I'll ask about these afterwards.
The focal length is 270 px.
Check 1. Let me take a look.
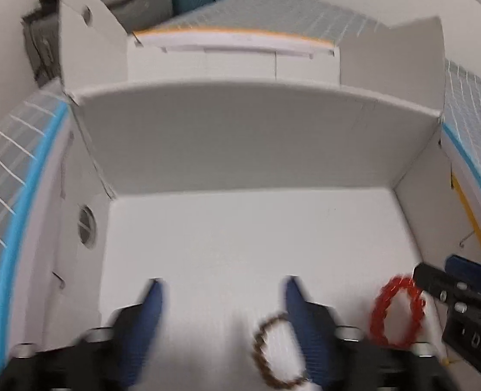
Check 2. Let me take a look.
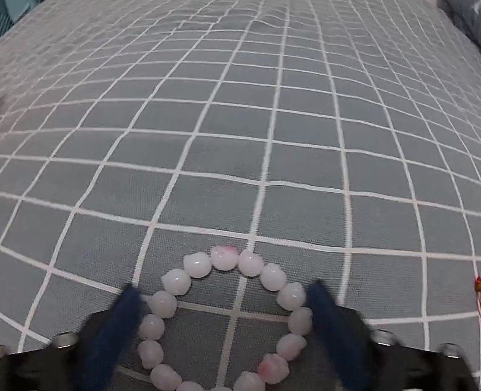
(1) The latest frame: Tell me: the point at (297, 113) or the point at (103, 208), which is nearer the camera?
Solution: the point at (103, 208)
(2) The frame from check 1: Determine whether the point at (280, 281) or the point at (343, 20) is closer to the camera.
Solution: the point at (280, 281)
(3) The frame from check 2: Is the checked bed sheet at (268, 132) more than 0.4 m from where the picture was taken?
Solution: no
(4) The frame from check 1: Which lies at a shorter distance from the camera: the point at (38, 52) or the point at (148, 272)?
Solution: the point at (148, 272)
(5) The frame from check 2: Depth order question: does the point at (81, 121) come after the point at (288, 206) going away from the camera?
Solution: yes
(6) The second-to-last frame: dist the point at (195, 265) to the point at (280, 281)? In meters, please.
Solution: 0.073 m
